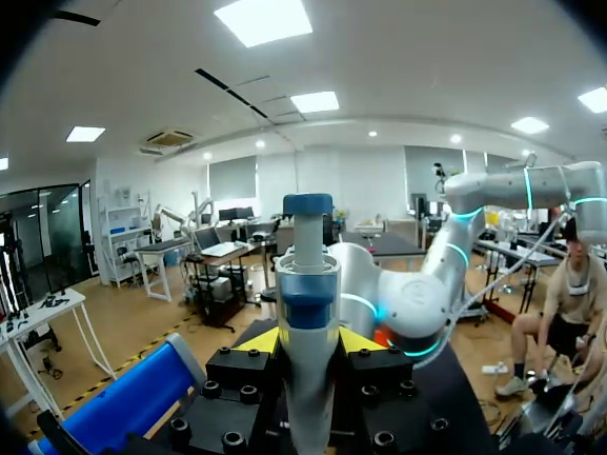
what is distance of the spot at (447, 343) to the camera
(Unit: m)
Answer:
0.521
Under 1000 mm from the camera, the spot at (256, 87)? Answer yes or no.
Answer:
No
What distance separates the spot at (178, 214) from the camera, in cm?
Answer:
251.0
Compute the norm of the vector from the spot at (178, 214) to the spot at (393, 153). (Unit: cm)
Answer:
467.5
